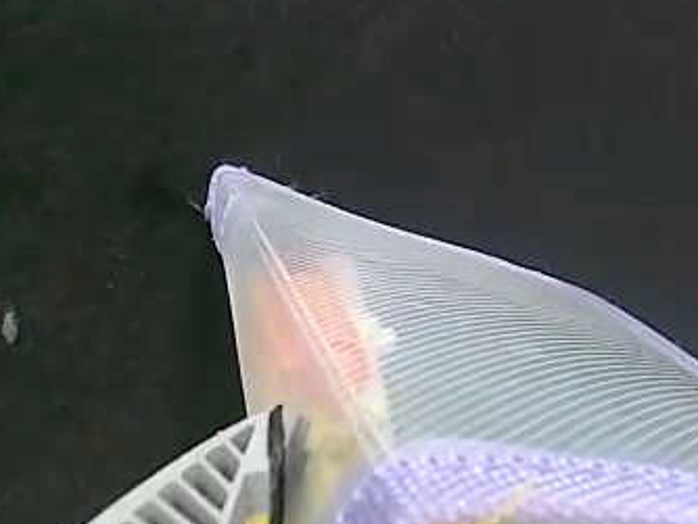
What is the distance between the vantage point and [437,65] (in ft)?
1.147

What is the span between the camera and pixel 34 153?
0.284 meters

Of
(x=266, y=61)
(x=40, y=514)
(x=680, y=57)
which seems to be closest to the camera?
(x=40, y=514)

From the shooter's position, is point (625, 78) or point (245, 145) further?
point (625, 78)

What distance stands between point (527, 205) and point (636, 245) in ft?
0.166

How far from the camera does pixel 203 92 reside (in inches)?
12.21

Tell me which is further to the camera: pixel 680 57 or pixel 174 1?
pixel 680 57

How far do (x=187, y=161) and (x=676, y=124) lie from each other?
207 mm

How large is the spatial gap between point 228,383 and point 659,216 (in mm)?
189

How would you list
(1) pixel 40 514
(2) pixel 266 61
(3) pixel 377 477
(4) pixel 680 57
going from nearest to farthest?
(3) pixel 377 477 → (1) pixel 40 514 → (2) pixel 266 61 → (4) pixel 680 57

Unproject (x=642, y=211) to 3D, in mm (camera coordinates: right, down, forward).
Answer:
(116, -20, 371)

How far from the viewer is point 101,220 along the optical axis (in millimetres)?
287

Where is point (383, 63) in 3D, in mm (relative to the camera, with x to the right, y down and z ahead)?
(12, -71, 340)

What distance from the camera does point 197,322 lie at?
291 millimetres

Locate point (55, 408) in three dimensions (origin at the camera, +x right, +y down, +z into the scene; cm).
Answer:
(-8.2, 4.1, 26.9)

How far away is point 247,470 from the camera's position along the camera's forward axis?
0.125 m

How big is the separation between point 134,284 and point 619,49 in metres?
0.222

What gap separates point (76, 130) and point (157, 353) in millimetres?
72

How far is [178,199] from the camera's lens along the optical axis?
0.298 m

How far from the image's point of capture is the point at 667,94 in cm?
39.1

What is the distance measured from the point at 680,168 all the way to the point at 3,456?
27.6cm

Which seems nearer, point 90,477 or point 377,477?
point 377,477

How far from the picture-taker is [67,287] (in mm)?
278
